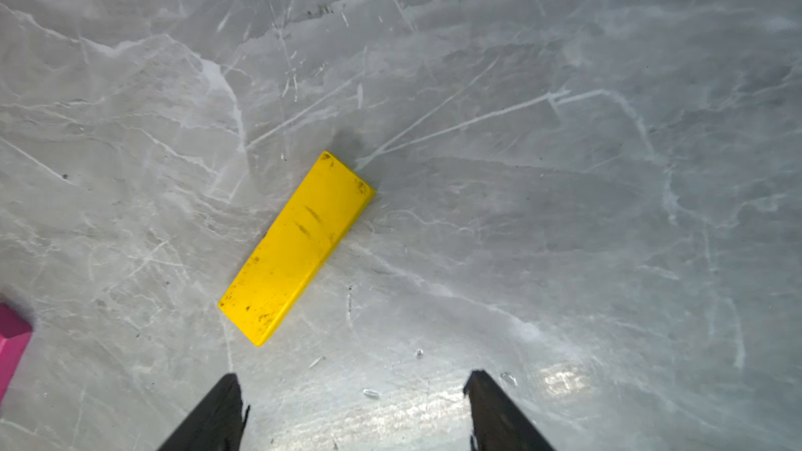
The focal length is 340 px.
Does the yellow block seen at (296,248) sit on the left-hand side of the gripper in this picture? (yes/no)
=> Yes
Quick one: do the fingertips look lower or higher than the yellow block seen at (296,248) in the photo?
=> Lower
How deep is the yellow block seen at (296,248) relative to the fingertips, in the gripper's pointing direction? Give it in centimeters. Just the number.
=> 7.1
